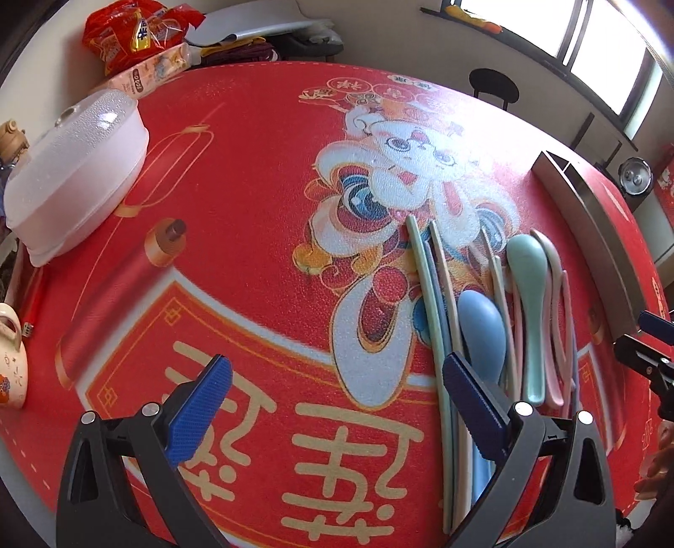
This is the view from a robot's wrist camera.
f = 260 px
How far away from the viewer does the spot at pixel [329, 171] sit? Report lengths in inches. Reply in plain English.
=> It's about 8.6 inches away.
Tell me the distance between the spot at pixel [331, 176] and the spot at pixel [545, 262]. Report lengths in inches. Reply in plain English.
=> Straight line: 7.8 inches.
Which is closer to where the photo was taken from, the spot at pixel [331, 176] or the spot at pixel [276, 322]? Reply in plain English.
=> the spot at pixel [276, 322]
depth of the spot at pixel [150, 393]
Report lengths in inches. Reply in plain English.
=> The spot at pixel [150, 393] sits about 4.7 inches away.
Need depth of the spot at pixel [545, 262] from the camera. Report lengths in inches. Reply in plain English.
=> It's about 6.2 inches away.
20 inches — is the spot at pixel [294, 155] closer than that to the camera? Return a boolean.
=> true
